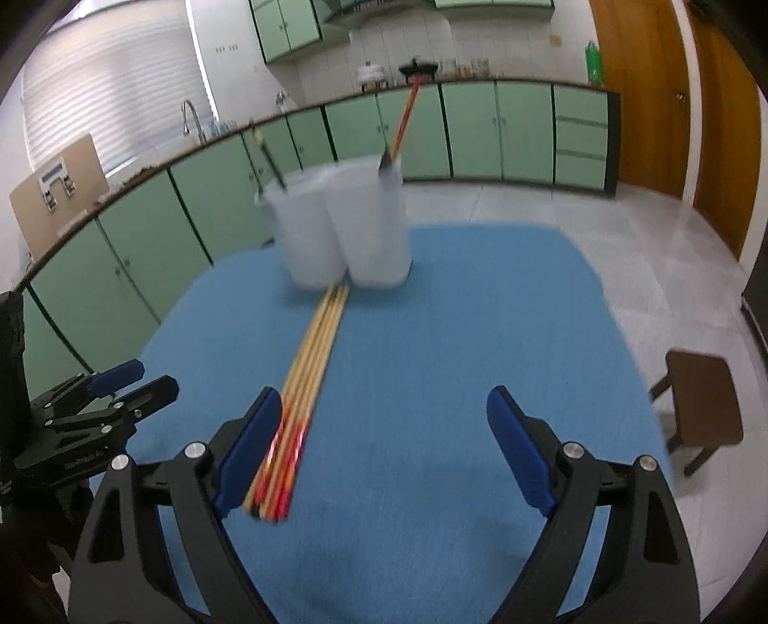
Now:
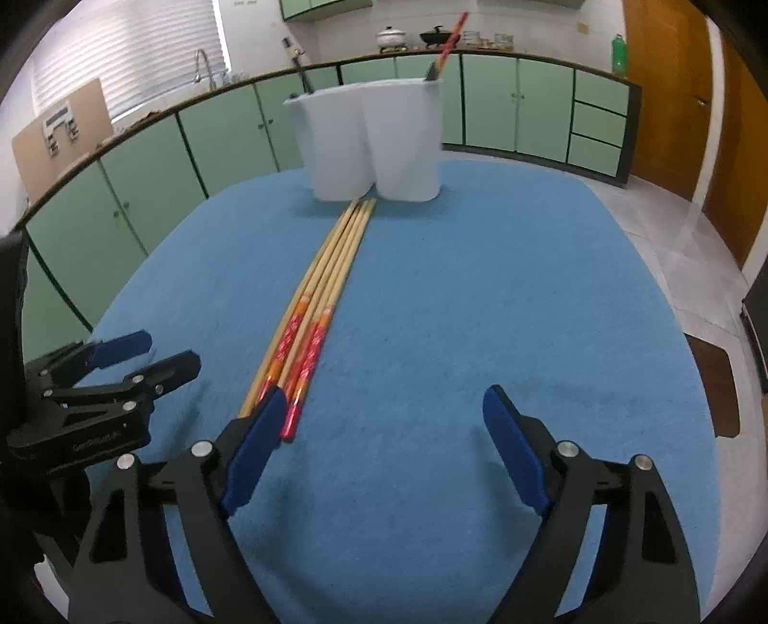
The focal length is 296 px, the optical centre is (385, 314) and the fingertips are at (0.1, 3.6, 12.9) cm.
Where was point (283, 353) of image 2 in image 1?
[274, 452]
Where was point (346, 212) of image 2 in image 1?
[322, 304]
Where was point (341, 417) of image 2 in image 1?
[329, 499]
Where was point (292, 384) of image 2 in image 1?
[283, 476]
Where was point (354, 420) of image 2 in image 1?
[341, 502]
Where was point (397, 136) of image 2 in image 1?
[360, 228]
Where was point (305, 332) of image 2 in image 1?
[290, 434]
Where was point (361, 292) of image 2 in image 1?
[336, 391]
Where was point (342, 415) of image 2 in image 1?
[330, 497]
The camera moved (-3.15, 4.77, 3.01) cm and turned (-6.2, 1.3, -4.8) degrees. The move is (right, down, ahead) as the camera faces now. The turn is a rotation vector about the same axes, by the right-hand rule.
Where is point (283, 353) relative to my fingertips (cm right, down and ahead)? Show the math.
Match in image 1: (274, 452)
Lens distortion: too large to triangulate
Depth by eye ≈ 15.8 cm
Right of the camera ≈ -5.7 cm
Down from the camera ≈ 2.2 cm
From the fingertips = (right, down, depth) - fingertips = (-5.7, 2.2, 15.8) - (0.1, 3.6, 12.9) = (-5.8, -1.4, 2.9) cm
Between the fingers? no
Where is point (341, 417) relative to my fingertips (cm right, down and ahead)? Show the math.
Match in image 1: (329, 499)
Lens distortion: too large to triangulate
Depth by eye ≈ 14.1 cm
Right of the camera ≈ -2.2 cm
Down from the camera ≈ 5.2 cm
From the fingertips = (right, down, depth) - fingertips = (-2.2, 5.2, 14.1) - (0.1, 3.6, 12.9) = (-2.3, 1.6, 1.2) cm
Between the fingers? maybe
